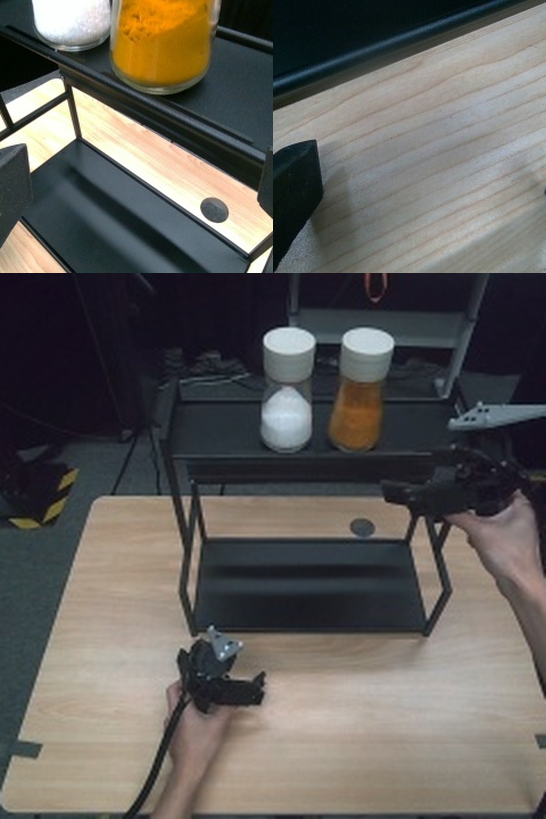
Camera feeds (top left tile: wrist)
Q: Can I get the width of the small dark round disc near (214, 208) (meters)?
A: 0.047 m.
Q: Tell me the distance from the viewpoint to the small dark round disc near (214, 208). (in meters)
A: 0.418 m.
